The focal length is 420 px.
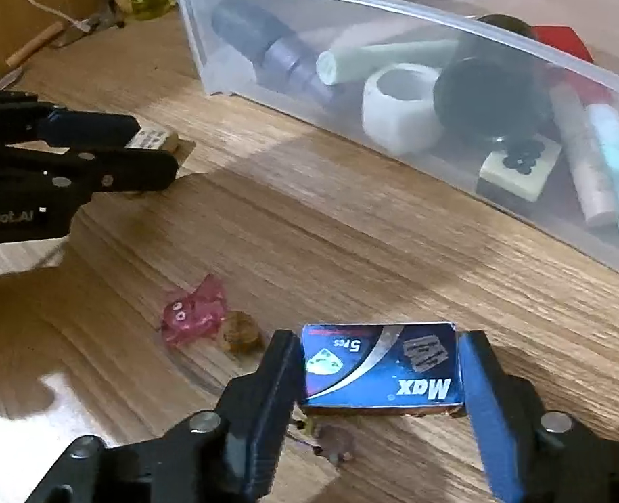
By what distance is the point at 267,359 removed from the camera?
0.333 ft

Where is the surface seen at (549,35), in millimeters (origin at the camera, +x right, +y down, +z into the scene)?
(131, -123, 185)

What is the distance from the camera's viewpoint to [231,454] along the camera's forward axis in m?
0.072

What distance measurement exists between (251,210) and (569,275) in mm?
129

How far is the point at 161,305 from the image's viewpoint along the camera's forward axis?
0.150 metres

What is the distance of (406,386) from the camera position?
0.113 meters

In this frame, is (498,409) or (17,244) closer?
(498,409)

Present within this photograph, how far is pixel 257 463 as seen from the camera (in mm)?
71

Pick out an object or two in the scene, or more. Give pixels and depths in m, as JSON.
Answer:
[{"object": "blue box", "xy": [381, 366], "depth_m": 0.117}]

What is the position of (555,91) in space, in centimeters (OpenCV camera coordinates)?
(7.0, -4.7, 10.0)

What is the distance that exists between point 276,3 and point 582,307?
168 mm

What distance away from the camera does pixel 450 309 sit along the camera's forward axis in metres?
0.133

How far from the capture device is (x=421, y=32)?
0.118m

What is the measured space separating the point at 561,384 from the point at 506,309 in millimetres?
33

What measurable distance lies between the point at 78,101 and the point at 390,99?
247 millimetres

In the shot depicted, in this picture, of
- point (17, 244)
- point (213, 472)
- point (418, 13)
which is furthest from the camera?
point (17, 244)

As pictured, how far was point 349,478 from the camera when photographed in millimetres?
106

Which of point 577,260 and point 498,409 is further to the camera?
point 577,260
